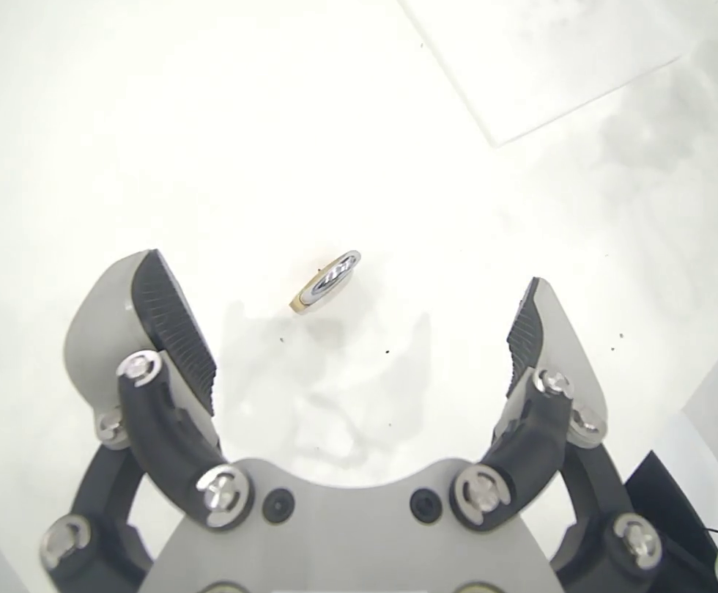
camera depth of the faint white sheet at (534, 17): 11.0 inches.
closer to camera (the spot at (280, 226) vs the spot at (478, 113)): The spot at (280, 226).
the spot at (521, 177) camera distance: 10.4 inches.
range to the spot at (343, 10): 9.4 inches.
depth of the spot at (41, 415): 7.1 inches.
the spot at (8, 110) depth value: 7.2 inches.
